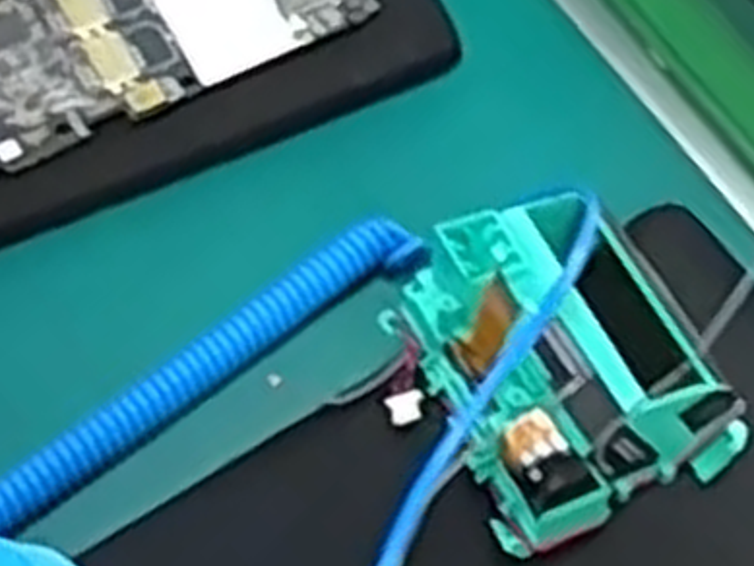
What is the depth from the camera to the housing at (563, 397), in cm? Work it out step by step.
Edge pixels: (439, 222), (601, 526)
Actual size across the view ≈ 8.0 cm
Apparent size = √((601 - 439)² + (526 - 222)²) = 344 px
Focal length ≈ 1530 px
Depth = focal length × actual size / apparent size = 1530 × 8.0 / 344 = 35.6 cm
